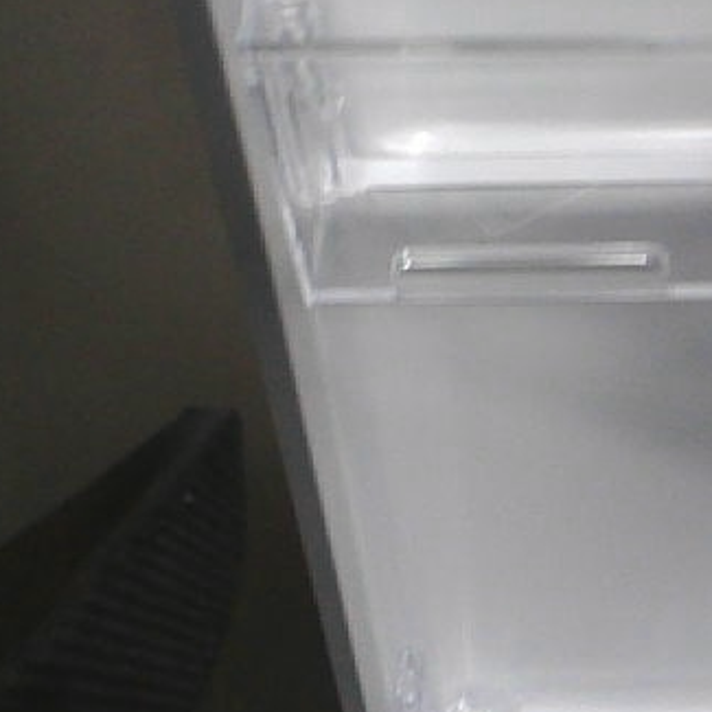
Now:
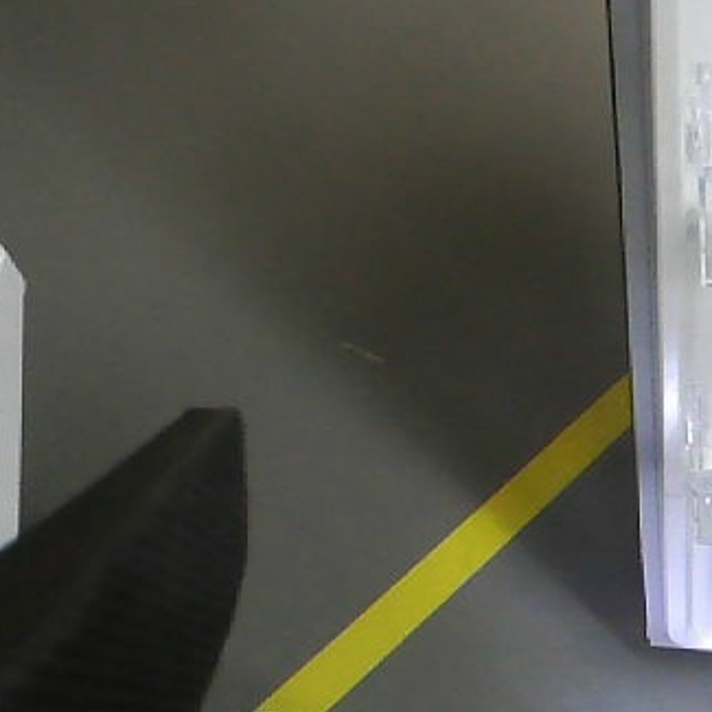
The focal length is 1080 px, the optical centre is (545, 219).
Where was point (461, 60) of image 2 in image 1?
[244, 374]
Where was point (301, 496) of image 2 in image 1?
out of view
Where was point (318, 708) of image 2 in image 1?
out of view
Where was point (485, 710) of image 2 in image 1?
out of view
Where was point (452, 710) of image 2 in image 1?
out of view
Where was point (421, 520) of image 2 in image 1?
out of view
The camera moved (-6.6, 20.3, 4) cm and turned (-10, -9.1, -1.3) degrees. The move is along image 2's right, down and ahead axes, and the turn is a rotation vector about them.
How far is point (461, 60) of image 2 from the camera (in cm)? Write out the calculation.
In image 1: (244, 374)
Lens distortion: small
Corrected for the turn = (244, 374) rotated by (10, 9.1, 1.3) degrees = (424, 178)
Shift in y = 178 − 60 = 118 px
Pixels from centre = 178 − 219 = -41 px
Depth = (focal length × move down − pixels from centre × move ahead) ÷ shift = (1080 × 20.3 − (-41) × 4) ÷ 118 = (21924 − (-164)) ÷ 118 = 22088 ÷ 118 = 187.2 cm
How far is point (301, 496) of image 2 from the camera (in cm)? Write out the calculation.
In image 1: out of view, so can't triangulate
Estimated depth ≈ 129.3 cm
